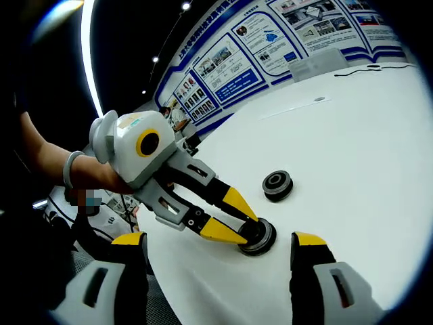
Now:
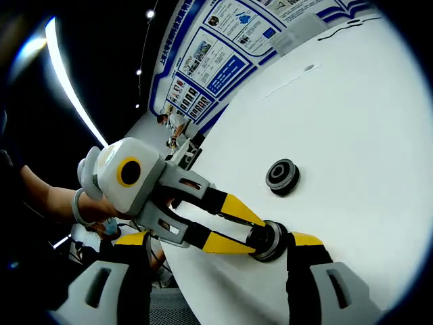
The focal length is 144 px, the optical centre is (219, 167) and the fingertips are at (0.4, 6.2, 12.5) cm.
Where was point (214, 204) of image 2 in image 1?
[216, 194]
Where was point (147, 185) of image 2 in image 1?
[156, 163]
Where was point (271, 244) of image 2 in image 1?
[261, 239]
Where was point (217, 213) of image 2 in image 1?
[214, 204]
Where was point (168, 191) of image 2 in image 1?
[173, 174]
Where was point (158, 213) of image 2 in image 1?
[160, 191]
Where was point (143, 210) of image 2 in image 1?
[145, 186]
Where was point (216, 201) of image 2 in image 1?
[219, 191]
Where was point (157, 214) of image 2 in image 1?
[159, 192]
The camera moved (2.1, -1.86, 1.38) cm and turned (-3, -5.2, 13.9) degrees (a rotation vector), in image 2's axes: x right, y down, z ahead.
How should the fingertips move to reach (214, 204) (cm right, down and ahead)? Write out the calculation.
Match in image 1: (216, 194)
Lens distortion: small
Corrected for the turn = (216, 194) rotated by (3, 5.2, -13.9) degrees = (235, 185)
Parallax in x = 235 - 214 = 21 px
Pixels from centre = 235 - 219 = 16 px
Depth = (focal length * move right - pixels from centre * move ahead) / parallax = (144 * 2.1 - 16 * 1.38) / 21 = (302.4 - 22.08) / 21 = 280.32 / 21 = 13.3 cm
Right of the camera = (x - centre x) * depth / focal length = (214 - 219) * 13.3 / 144 = -0.5 cm
Down from the camera = (y - centre y) * depth / focal length = (204 - 167) * 13.3 / 144 = 3.4 cm
From the fingertips = (right, down, depth) - fingertips = (-0.5, 3.4, 13.3) - (0.4, 6.2, 12.5) = (-0.9, -2.8, 0.8) cm
Would the fingertips close on that exact spot? no
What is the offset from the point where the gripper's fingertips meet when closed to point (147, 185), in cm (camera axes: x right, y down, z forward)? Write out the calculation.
Match in image 1: (156, 163)
Lens distortion: too large to triangulate
Depth by eye: about 14.1 cm
Right of the camera: about -7.7 cm
Down from the camera: about 2.0 cm
From the fingertips = (right, down, depth) - fingertips = (-7.7, 2.0, 14.1) - (0.4, 6.2, 12.5) = (-8.1, -4.2, 1.6) cm
Would the fingertips close on that exact spot? no
